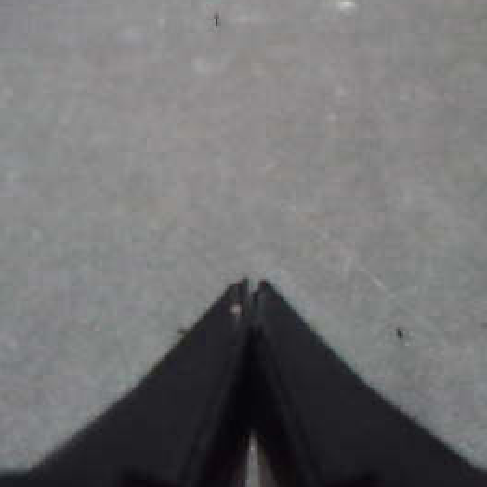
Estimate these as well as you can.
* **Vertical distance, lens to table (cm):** 21
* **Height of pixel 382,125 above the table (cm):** 0
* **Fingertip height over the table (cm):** 11
